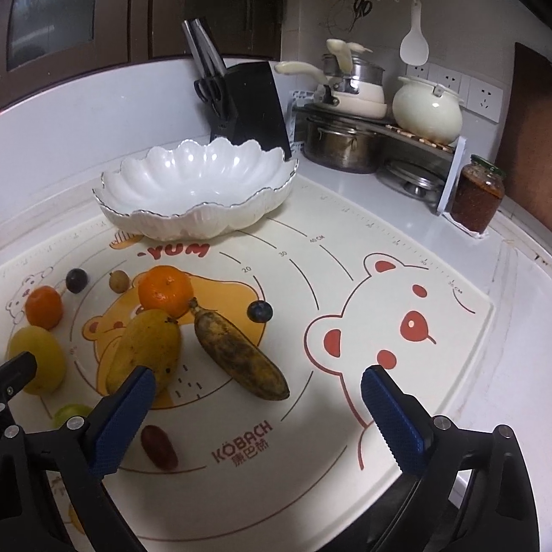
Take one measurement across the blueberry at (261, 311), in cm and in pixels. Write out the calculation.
True size ≈ 2.2 cm
Edges: (247, 310), (272, 312)
Size in pixels = √((272 - 247)² + (312 - 310)²) = 25 px
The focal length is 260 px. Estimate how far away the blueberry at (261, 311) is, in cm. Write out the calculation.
Distance = focal length × true size / size in pixels = 260 × 2.2 / 25 = 22.9 cm
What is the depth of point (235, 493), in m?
0.130
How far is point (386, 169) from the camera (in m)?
0.564
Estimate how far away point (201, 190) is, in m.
0.400
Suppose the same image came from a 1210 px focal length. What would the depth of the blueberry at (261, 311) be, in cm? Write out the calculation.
Distance = focal length × true size / size in pixels = 1210 × 2.2 / 25 = 106.5 cm
